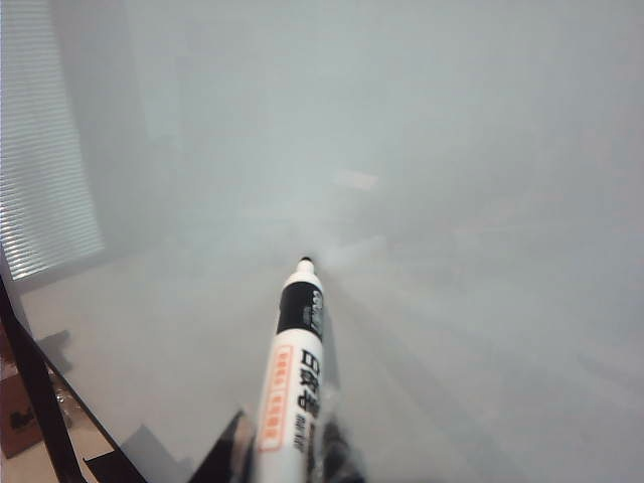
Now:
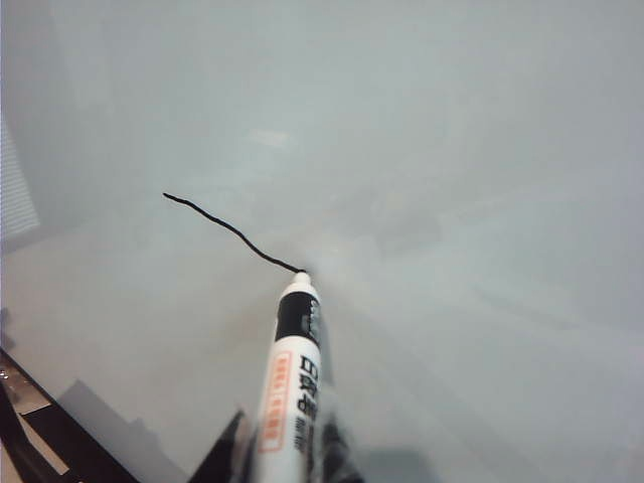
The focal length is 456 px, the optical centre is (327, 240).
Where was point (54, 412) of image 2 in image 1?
[118, 459]
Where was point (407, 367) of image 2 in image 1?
out of view
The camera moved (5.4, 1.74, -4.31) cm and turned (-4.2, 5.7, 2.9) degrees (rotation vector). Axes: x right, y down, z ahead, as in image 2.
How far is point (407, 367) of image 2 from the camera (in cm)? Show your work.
Same point in image 1: out of view, so can't triangulate
Depth ≈ 19.0 cm
